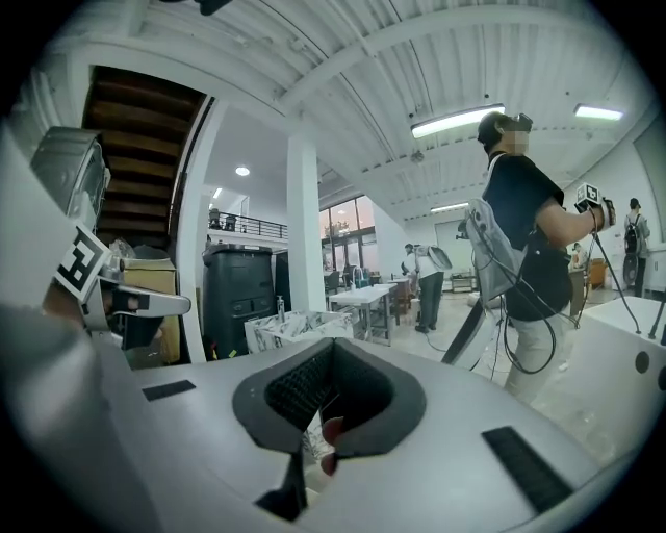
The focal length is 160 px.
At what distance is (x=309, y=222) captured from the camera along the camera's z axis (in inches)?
54.55

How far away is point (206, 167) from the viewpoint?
866 mm

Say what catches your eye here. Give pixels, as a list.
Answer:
- red towel (331, 430)

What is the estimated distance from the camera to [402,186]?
3.35 meters

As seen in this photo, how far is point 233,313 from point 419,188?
14.219 ft

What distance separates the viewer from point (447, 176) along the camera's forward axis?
279.7 cm

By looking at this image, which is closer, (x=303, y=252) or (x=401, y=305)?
(x=303, y=252)

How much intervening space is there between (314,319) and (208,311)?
2.839 feet

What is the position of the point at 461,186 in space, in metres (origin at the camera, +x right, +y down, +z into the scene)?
(3.227, -1.848, 3.148)

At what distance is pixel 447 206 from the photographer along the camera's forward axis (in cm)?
362.9

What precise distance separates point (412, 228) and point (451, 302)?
8.757 ft

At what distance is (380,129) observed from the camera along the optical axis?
5.868 feet

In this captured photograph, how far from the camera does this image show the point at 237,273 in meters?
1.12

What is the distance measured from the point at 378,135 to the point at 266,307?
8.565ft

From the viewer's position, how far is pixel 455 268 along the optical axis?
4516 mm

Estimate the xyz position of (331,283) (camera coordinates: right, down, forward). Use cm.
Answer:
(-6.9, 57.9, 376.8)

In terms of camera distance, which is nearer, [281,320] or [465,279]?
[281,320]

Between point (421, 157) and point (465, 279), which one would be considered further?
point (465, 279)
